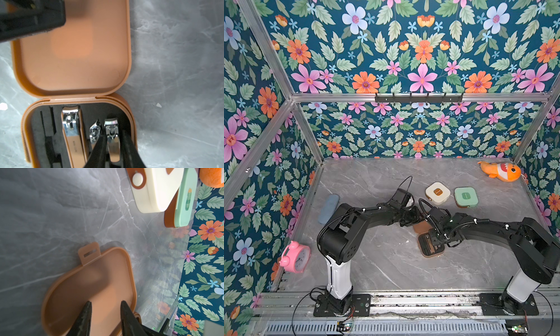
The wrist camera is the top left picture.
**For this image, determine the depth of the brown case at (74, 70).**
92 millimetres

**Depth estimate for the small clipper at (112, 145), please.**
89 millimetres

**If I'm looking through this camera, how far away is pixel (10, 112)?**
106 millimetres

**Pixel (13, 68) — depth?**
85 millimetres

**hey which is further back, pixel (41, 68) or pixel (2, 129)**
Pixel (2, 129)

**is pixel (150, 133) further away than 140 millimetres from cam**
No

**what is distance of pixel (73, 55) to the camera**
89 millimetres

